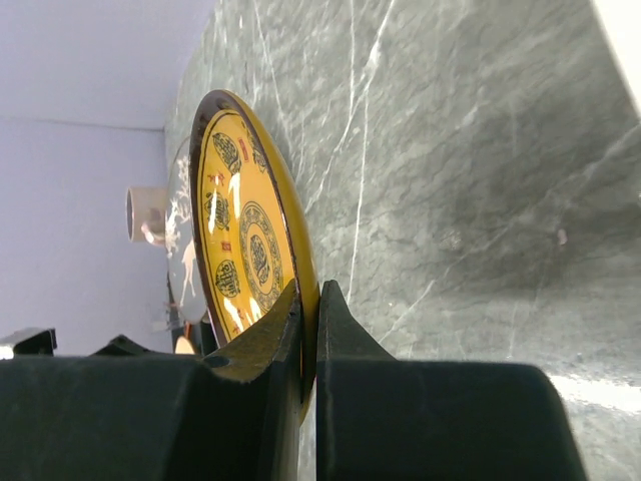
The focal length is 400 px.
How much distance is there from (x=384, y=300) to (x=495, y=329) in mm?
91

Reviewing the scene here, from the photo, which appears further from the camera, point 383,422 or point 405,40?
point 405,40

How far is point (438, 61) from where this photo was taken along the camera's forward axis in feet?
0.781

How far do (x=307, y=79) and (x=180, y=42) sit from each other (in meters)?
0.439

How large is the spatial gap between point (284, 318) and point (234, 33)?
1.719 feet

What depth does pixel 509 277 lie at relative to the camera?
0.671 feet

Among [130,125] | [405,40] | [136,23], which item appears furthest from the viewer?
[130,125]

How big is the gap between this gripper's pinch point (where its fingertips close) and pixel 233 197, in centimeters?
8.2

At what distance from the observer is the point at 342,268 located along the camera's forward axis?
1.091 feet

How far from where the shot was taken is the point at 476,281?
0.727 feet

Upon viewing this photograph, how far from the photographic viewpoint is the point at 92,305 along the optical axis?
0.817m

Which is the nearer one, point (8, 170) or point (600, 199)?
point (600, 199)

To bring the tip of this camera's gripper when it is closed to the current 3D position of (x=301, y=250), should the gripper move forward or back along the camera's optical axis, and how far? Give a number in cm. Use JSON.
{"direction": "back", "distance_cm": 3.4}

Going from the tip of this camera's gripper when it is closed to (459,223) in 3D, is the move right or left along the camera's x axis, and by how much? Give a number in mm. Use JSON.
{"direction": "right", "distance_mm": 82}

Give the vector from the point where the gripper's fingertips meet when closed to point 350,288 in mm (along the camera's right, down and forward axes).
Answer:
(23, 22, 174)

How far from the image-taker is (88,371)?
0.033 meters

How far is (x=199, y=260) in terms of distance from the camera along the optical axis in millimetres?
243

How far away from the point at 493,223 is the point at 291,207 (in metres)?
0.138

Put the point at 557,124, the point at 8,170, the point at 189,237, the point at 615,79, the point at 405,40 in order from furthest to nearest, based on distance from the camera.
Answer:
1. the point at 8,170
2. the point at 189,237
3. the point at 405,40
4. the point at 557,124
5. the point at 615,79

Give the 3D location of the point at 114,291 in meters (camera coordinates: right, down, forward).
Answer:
(-0.461, 0.113, 0.843)

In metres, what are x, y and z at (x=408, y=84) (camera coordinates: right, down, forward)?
(0.053, -0.102, 0.260)

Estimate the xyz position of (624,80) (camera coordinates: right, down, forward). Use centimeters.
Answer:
(12.1, -6.4, 15.8)

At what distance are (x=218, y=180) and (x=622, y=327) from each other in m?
0.200

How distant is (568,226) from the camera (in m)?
0.179

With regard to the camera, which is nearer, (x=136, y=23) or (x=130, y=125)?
(x=136, y=23)

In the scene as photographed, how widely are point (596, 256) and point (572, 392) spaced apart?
0.064 meters

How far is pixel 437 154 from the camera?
0.242 m
